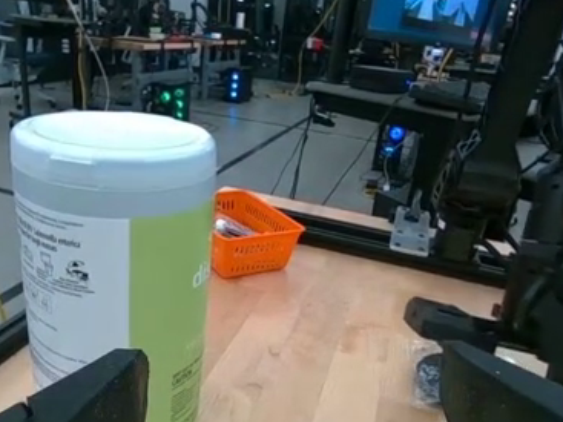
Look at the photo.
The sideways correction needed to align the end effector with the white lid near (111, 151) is 7.3 centimeters left.
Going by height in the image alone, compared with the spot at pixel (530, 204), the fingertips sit lower.
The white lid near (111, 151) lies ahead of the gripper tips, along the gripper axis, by 13.6 centimeters.
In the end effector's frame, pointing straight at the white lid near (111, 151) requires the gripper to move up.
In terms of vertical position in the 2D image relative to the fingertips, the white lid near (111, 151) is further up.
